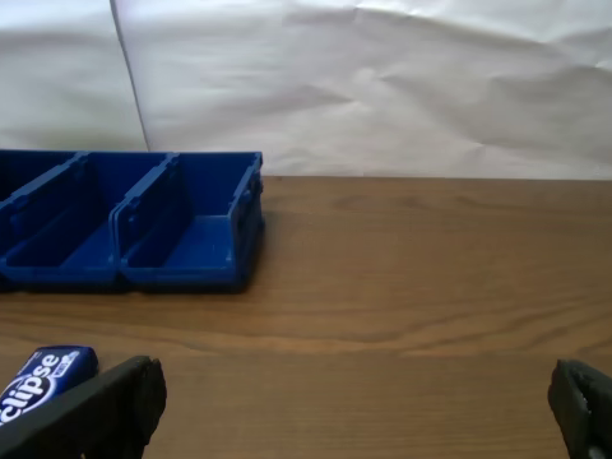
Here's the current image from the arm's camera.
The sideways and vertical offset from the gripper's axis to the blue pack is 20 centimetres left and 13 centimetres down.
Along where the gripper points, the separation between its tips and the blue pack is 12 centimetres.
